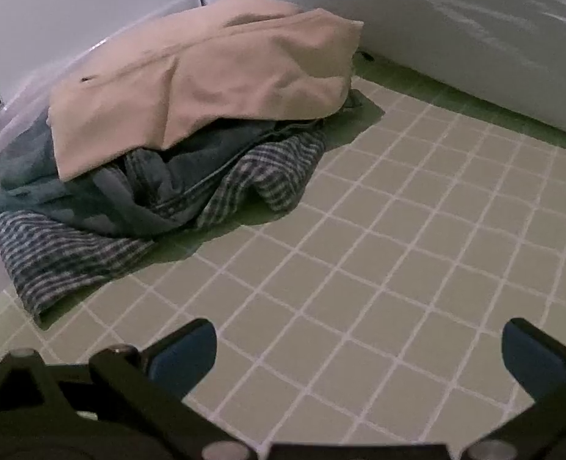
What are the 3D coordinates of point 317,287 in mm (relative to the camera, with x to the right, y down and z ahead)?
(24, 42, 329)

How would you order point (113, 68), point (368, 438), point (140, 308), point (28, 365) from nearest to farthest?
point (28, 365)
point (368, 438)
point (140, 308)
point (113, 68)

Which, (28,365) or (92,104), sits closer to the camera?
(28,365)

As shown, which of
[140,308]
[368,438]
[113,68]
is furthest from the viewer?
[113,68]

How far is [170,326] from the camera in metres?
0.324

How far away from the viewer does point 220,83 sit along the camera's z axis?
39.2 centimetres

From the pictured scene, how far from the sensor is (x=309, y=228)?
0.374m

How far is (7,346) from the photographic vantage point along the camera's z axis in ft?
1.082

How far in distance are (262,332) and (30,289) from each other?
0.205 m

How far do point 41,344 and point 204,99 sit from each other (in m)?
0.251

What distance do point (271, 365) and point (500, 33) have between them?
35.9 cm

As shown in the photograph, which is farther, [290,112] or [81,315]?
[290,112]

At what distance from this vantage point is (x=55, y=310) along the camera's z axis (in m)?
0.351

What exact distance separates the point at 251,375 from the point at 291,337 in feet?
0.125

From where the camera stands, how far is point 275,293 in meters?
0.331

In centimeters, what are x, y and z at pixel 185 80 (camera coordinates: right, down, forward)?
(-9.3, -13.4, 39.6)

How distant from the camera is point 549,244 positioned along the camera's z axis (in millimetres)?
315

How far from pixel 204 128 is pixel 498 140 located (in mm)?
293

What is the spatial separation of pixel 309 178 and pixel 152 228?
0.152 m

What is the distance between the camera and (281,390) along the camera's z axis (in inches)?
10.80

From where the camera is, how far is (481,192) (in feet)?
1.221

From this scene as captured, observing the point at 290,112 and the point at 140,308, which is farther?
the point at 290,112

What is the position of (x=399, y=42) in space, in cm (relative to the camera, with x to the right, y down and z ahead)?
(13.1, -21.9, 48.6)
